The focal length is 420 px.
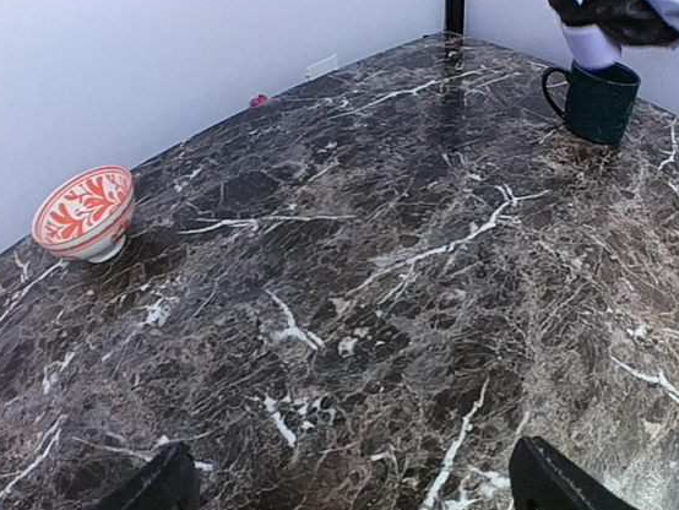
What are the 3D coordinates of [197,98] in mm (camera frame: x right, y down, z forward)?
(-196, -214, 530)

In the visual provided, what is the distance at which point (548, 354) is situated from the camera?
0.262m

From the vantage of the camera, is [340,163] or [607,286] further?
[340,163]

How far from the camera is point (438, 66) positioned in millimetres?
604

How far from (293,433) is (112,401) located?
141 mm

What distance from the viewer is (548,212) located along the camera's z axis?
1.174 ft

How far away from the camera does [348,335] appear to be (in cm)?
29.4

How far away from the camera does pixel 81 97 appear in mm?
418

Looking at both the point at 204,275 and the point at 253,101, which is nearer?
the point at 204,275

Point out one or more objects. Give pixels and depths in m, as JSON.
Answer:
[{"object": "red patterned bowl", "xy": [85, 210], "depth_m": 0.387}, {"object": "umbrella", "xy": [633, 0], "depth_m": 0.132}, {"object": "dark green mug", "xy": [596, 99], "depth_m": 0.394}]

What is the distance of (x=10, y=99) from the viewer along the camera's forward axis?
355mm

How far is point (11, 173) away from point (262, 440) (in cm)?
43.8

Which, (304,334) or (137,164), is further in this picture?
(137,164)

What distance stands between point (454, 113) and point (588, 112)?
16.9 cm

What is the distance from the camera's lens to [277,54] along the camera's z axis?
578mm

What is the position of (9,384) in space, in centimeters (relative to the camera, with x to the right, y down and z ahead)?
(-29.0, 11.5, 27.8)

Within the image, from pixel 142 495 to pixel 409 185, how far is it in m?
0.369

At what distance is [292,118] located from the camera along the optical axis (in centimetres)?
52.1
